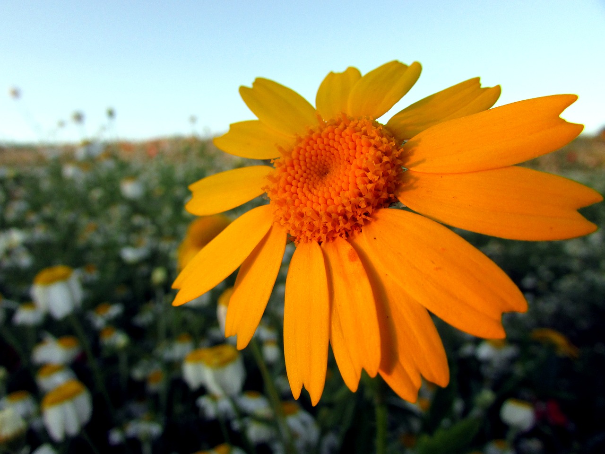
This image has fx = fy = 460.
From the viewpoint of this photo, the orange petal @ <493, 136> is 0.05 metres away.
Measured from the camera, the orange flower @ <375, 240> is 0.05 metres away.
The range from the camera to the orange disc floret is 0.06 metres.
In this image, the depth of pixel <506, 209> is roughly 0.05 metres.
The distance between the lens and pixel <361, 98> is 0.06 metres.
